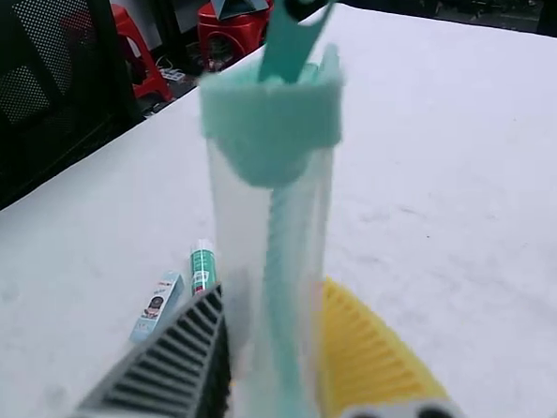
### Okay, pixel <171, 121> versus the small pale-blue rectangular block at pixel <157, 306>: which one's closer to the camera? Reply in plain English.
Looking at pixel <171, 121> and the small pale-blue rectangular block at pixel <157, 306>, what sits nearer the lens is the small pale-blue rectangular block at pixel <157, 306>.

### Estimate the real-world distance between the small pale-blue rectangular block at pixel <157, 306> and pixel <469, 339>. Report lengths in cm. Reply in plain English.
Measured point to point, the small pale-blue rectangular block at pixel <157, 306> and pixel <469, 339> are 22.8 centimetres apart.

### Measure how far the short green-and-white tube at pixel <203, 267> and pixel <171, 121> are from each other. Report lengths in cm. Reply in plain English.
Going straight from the short green-and-white tube at pixel <203, 267> to pixel <171, 121> covers 26.1 centimetres.

### Do you think pixel <305, 130> or the short green-and-white tube at pixel <203, 267> is closer to the camera? Reply in plain English.
Between pixel <305, 130> and the short green-and-white tube at pixel <203, 267>, the lens is nearest to pixel <305, 130>.

### Please verify whether the lens is less than 55 centimetres from pixel <36, 304>.
Yes

### distance from camera to pixel <469, 339>? Report lengths in cm. Reply in plain English.
Pixel <469, 339> sits 28.2 centimetres from the camera.

